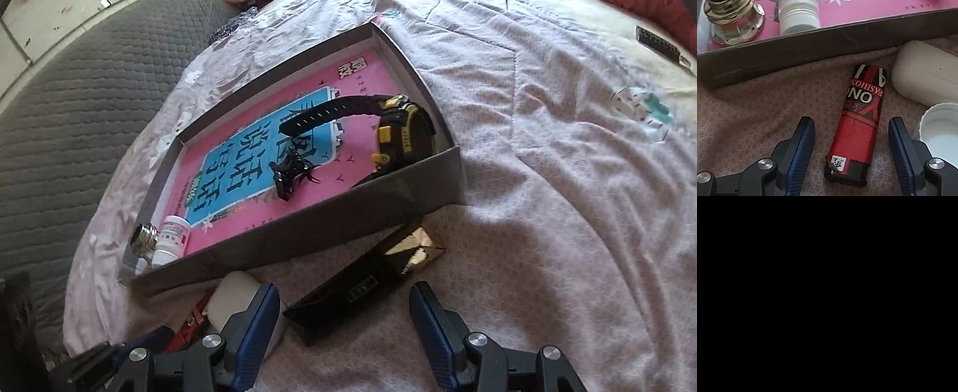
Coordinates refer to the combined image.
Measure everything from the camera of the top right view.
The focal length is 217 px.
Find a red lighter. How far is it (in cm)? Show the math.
Pixel: (858, 124)
Endpoints: (838, 120), (877, 128)
Apparent span = √((877 - 838)² + (128 - 120)²) = 40 px
True span ≈ 2.3 cm
Depth = focal length × true span / apparent span = 217 × 2.3 / 40 = 12.5 cm
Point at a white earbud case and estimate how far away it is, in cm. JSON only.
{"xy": [930, 77], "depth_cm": 13.5}
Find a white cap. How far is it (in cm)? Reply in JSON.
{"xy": [954, 138], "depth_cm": 11.9}
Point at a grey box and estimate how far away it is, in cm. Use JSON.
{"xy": [823, 43], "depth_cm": 12.2}
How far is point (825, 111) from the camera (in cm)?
12.6
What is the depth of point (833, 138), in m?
0.12
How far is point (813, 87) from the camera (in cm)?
13.2
